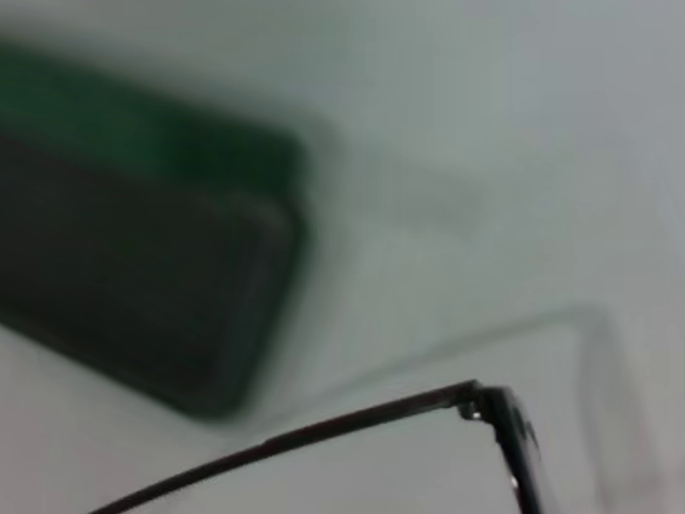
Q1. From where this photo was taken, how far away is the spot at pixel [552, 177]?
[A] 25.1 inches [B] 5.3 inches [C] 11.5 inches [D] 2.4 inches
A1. C

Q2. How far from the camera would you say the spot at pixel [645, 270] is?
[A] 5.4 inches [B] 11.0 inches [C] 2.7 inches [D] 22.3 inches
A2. B

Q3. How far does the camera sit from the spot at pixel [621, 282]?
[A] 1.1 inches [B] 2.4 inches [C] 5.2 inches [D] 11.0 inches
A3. D

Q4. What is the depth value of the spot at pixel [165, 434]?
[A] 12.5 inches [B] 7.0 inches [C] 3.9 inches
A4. A

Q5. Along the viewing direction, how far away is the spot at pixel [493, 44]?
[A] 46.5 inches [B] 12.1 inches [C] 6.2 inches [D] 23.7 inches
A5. B

